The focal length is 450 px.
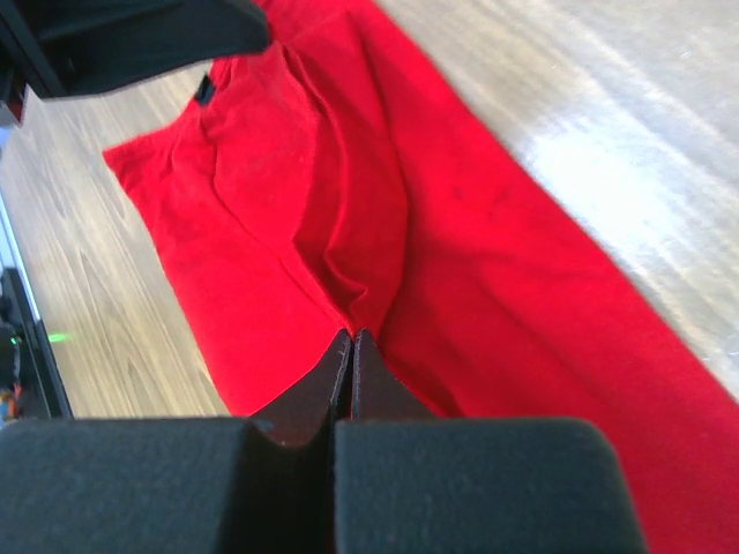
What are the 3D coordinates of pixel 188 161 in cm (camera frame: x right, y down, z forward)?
(-10.5, -6.8, 25.8)

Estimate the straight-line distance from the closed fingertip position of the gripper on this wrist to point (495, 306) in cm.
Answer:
5.8

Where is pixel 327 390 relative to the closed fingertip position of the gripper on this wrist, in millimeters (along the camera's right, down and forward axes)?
(-3, 3, -56)

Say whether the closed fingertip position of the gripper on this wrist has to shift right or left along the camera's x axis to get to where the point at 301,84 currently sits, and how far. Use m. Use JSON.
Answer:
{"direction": "left", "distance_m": 0.027}

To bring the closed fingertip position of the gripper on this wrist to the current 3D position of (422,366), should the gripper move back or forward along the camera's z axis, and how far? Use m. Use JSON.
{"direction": "forward", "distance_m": 0.035}

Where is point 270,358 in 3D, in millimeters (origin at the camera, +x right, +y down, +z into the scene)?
(-51, 39, 225)

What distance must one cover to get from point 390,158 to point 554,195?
6.9 centimetres

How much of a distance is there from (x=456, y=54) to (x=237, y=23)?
0.292ft

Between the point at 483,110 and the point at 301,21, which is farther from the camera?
the point at 301,21

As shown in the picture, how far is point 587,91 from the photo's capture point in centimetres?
16.0

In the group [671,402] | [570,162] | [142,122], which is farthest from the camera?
[142,122]

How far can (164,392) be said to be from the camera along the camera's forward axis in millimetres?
312

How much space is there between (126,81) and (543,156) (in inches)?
6.25

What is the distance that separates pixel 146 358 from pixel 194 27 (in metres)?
0.240

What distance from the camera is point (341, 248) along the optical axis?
189mm

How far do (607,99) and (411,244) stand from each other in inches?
3.48

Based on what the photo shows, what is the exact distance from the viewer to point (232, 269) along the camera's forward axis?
0.804 ft

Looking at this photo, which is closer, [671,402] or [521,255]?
[671,402]

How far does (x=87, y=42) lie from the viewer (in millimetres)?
160

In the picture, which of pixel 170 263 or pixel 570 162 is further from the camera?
pixel 170 263

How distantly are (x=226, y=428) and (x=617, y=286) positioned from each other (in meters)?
0.147

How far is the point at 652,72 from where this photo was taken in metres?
0.148

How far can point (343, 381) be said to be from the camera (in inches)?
3.97

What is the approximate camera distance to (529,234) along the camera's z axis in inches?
6.49

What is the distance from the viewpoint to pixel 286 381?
21.9 centimetres

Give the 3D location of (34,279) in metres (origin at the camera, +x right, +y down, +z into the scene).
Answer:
(-0.346, 0.000, 0.457)

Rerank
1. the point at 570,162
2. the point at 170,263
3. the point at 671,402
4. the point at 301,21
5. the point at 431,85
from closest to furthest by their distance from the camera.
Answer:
the point at 671,402
the point at 570,162
the point at 431,85
the point at 301,21
the point at 170,263
